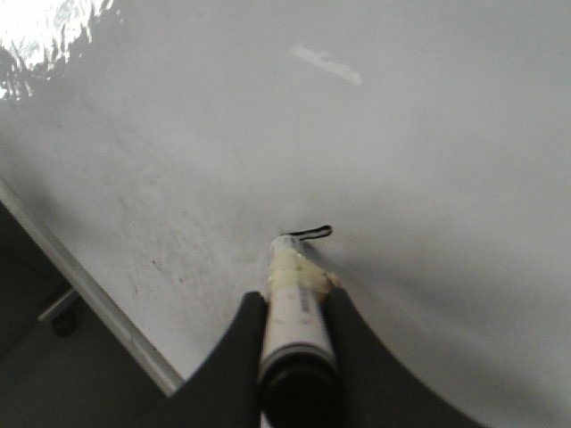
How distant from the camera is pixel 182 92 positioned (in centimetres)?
21.9

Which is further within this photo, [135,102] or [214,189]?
[135,102]

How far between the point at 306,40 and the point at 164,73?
0.291 ft

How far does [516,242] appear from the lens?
5.59 inches

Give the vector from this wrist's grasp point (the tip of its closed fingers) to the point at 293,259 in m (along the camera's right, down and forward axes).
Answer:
(0.001, -0.014, 0.023)

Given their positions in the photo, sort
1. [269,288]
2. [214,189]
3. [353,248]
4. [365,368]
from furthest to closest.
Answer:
[214,189] > [353,248] > [269,288] > [365,368]

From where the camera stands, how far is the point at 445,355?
16.4 cm

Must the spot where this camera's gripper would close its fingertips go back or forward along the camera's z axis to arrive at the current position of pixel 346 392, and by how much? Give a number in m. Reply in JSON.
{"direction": "back", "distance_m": 0.048}

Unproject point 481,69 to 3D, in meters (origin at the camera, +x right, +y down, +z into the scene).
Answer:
(0.061, -0.043, 0.139)

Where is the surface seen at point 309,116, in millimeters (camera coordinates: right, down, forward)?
(8, -36, 177)

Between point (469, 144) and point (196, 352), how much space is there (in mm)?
187

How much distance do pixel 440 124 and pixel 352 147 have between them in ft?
0.111

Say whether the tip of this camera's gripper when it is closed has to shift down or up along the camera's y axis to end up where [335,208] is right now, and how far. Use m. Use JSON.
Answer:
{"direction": "up", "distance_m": 0.030}

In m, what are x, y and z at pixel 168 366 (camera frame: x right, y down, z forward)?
(-0.076, 0.102, 0.276)

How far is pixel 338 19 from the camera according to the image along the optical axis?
16.3 centimetres

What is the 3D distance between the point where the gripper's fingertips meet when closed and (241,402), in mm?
51

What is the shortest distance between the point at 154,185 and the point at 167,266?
4.7 centimetres

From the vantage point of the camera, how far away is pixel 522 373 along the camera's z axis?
0.148 meters

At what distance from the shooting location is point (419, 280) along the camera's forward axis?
6.47 inches

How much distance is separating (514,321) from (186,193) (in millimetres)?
161

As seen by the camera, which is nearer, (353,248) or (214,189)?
(353,248)

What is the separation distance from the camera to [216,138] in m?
0.211

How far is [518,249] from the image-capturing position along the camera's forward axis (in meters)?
0.142

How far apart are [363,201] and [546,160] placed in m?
0.063

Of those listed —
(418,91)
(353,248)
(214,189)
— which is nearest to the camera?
(418,91)

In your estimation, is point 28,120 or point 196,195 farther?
point 28,120

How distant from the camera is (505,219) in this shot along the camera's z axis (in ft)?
0.468
